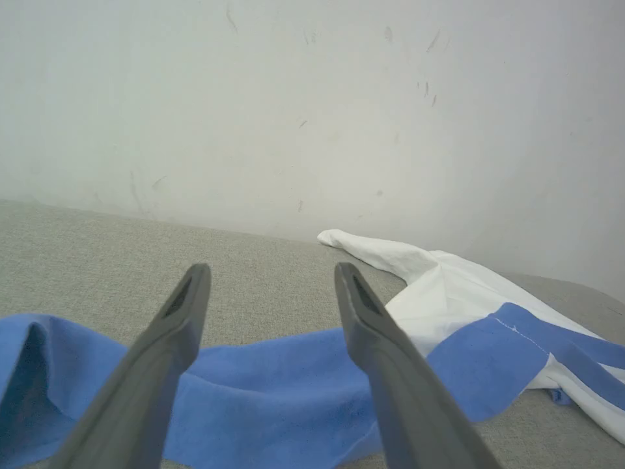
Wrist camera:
> Depth reading at the point at (323, 151)? Use millimeters.
498 mm.
> In this picture, how far from the camera is the point at (273, 258)? Use millimeters.
354 mm.
> From where this photo was taken, how far away is the point at (212, 213)? Use millimeters.
523 mm.
> Identify whichever of the point at (413, 391) and the point at (121, 294) lies farther from the camera.
The point at (121, 294).
> From this vantage point, how far off is the point at (427, 55)? Use millimeters.
447 mm.
> Distance of the point at (486, 79) from camera < 200 mm?
No.
> Please compute the straight-line distance between the point at (413, 391) and the point at (121, 294). Use millimeters.
244 mm.
